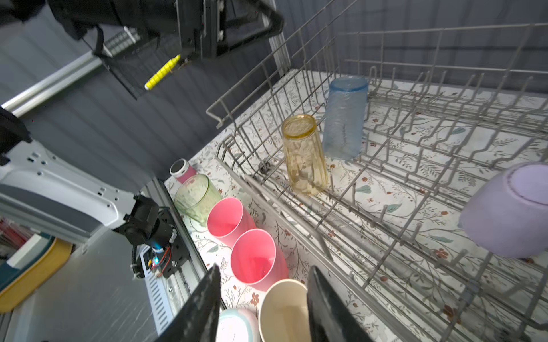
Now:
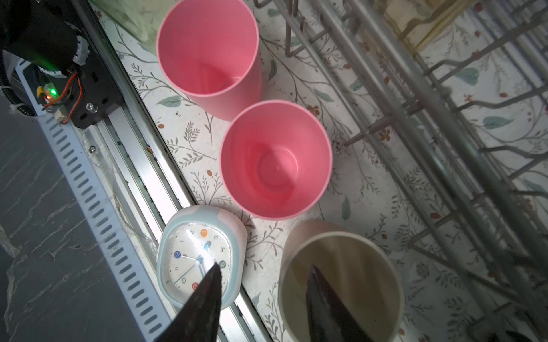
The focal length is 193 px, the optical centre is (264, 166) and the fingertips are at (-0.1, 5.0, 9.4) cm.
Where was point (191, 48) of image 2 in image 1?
[220, 219]
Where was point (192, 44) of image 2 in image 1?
[220, 217]
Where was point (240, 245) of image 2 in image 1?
[252, 328]
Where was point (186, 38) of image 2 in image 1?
[218, 216]
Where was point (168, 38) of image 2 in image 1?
[211, 218]
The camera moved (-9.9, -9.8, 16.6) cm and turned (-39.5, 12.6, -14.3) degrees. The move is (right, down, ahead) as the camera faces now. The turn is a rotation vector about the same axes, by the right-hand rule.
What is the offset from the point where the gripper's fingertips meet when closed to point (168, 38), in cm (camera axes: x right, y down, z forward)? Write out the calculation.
In image 1: (211, 218)
Lens distortion: small, but non-square pixels can throw off triangulation
Depth by eye ≈ 15.6 cm
Right of the camera ≈ -7.8 cm
Down from the camera ≈ -9.8 cm
From the fingertips = (right, down, depth) - fingertips = (-7.8, -9.8, 15.6) - (-0.1, 5.0, 9.4) = (-7.7, -14.8, 6.2) cm
Between the fingers? no
